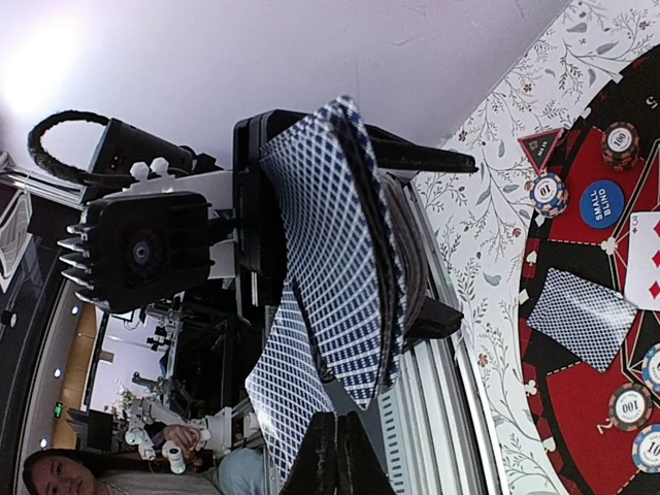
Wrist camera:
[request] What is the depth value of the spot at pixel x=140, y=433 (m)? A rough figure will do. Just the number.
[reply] 0.71
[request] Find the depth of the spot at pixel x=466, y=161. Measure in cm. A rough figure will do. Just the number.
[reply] 11
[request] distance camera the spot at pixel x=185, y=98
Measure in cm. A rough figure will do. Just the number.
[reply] 48
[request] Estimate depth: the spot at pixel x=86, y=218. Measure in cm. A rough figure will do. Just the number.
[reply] 9
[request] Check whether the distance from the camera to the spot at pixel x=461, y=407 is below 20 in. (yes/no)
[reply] yes
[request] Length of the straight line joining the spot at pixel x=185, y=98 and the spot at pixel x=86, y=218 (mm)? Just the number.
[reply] 482
